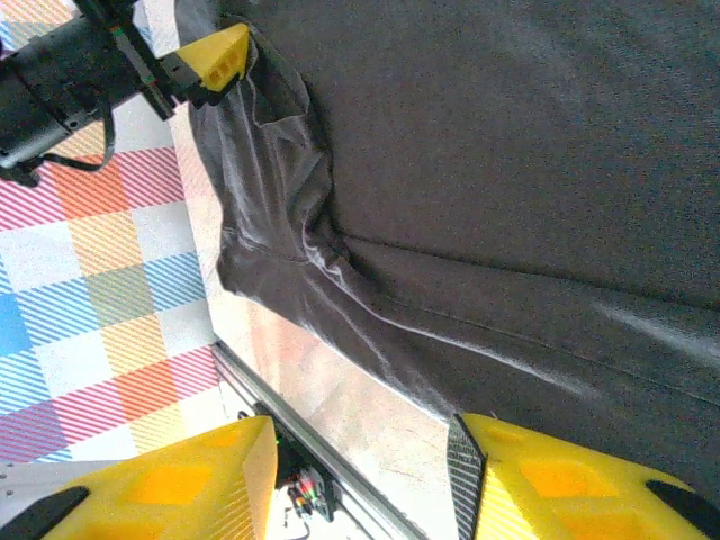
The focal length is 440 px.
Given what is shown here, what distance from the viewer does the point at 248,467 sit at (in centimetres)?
7.3

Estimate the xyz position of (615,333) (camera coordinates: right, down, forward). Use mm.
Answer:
(102, 24, 171)

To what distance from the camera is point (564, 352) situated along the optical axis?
0.192 metres

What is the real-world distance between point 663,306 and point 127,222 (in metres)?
0.714

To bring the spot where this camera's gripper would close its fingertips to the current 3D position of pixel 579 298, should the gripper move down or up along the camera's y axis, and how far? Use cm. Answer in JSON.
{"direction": "up", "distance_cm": 2.4}

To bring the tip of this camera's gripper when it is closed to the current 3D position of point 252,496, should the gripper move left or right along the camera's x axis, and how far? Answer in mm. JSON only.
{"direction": "left", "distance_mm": 19}

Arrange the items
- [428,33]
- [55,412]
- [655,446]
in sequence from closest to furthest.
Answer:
[655,446], [428,33], [55,412]

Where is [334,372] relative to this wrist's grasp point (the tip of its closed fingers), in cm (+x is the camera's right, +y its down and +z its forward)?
(-2.0, 5.6, 30.6)

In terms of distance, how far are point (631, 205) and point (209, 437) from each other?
0.157 metres

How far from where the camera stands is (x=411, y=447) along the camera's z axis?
0.323 meters

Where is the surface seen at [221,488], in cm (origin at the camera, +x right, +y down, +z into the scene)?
(-1.9, 3.1, 6.2)

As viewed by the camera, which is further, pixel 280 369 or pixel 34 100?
pixel 280 369

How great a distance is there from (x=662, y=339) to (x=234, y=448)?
0.512 ft

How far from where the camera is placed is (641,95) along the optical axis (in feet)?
0.478

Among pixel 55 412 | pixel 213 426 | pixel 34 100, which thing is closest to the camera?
pixel 34 100

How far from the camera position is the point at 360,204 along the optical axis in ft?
0.963

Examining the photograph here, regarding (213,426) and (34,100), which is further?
(213,426)

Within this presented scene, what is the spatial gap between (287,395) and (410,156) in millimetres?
365

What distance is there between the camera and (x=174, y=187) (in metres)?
0.720

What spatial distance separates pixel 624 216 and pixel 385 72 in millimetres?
147

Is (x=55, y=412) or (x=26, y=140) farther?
(x=55, y=412)

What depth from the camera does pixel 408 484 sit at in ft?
1.115

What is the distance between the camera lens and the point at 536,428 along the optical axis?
21.7 centimetres

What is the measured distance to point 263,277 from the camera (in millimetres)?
471

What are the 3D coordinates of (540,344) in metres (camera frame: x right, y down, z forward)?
(0.085, 0.033, 0.200)

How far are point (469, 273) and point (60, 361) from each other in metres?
0.684

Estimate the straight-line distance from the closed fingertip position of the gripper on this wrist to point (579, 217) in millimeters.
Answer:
131
